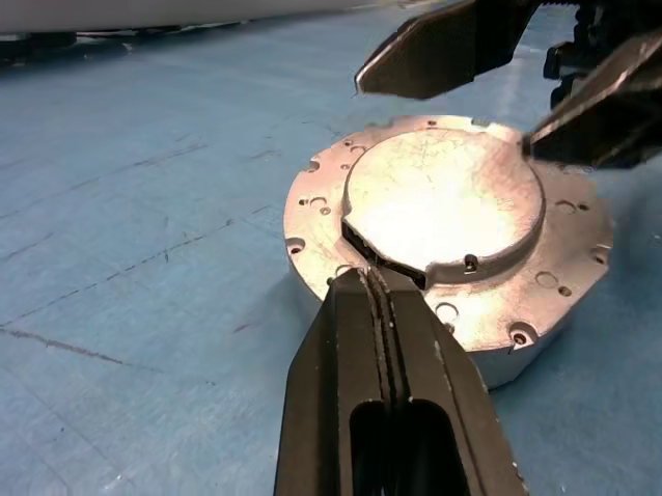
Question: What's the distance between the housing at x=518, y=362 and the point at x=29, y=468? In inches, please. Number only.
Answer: 5.0

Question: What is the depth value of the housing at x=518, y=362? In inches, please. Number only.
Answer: 4.1

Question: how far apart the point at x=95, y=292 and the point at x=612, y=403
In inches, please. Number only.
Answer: 7.0

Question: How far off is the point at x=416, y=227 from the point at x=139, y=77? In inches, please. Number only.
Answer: 15.0

